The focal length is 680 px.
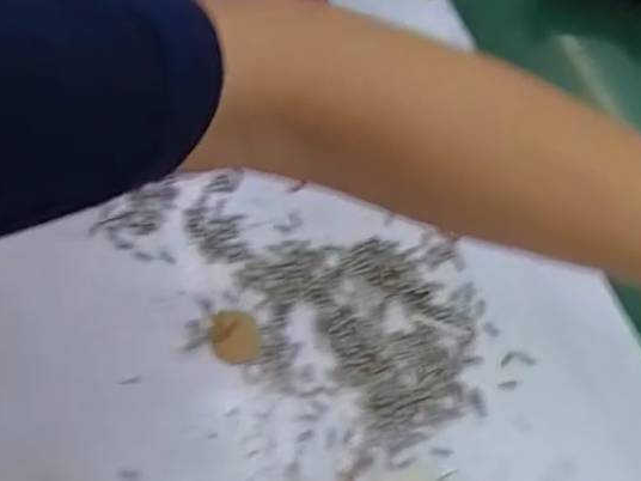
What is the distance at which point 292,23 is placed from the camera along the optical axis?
210 mm

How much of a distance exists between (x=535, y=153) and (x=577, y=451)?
20.4 cm

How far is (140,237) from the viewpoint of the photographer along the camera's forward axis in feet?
1.257

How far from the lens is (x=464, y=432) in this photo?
349 mm

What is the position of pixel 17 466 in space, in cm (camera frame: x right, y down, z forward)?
(-14.9, 11.1, 33.6)

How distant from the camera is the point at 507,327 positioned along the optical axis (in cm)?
37.1

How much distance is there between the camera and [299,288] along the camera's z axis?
37.3cm

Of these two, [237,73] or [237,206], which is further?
[237,206]

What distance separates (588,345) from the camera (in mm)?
367

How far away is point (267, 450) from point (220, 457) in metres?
0.023

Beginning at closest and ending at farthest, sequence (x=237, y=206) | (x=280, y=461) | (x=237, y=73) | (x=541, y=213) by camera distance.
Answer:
1. (x=237, y=73)
2. (x=541, y=213)
3. (x=280, y=461)
4. (x=237, y=206)

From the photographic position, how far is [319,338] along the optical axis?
0.363 metres

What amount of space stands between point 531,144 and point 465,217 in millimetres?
40

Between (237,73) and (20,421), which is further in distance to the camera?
(20,421)

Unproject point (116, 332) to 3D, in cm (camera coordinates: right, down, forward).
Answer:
(-10.8, 4.9, 36.3)

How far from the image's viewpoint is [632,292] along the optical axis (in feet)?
1.257

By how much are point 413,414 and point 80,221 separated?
8.31 inches

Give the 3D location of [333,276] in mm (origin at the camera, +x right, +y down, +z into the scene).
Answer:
(7, 20, 377)

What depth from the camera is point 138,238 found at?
0.382 metres

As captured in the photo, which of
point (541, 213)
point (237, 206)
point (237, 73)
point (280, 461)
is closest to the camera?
point (237, 73)

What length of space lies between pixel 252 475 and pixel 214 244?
0.410 ft

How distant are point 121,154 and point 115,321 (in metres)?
0.178

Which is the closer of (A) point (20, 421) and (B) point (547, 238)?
(B) point (547, 238)
